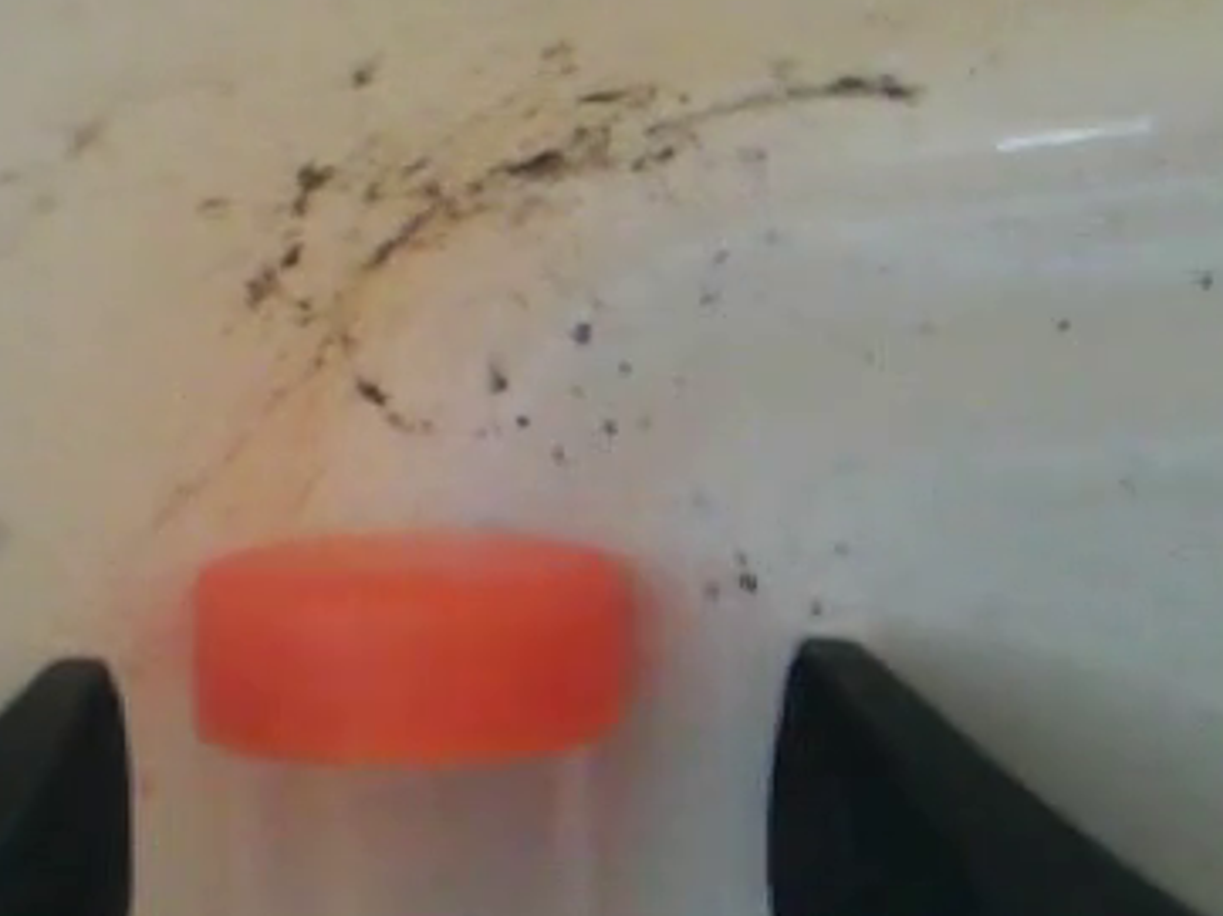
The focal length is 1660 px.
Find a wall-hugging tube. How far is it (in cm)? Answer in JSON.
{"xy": [407, 694], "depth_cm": 11.0}
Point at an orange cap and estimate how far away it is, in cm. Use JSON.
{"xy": [346, 650], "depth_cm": 11.1}
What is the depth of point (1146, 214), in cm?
10.8
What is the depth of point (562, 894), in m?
0.12
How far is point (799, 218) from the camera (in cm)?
12.0
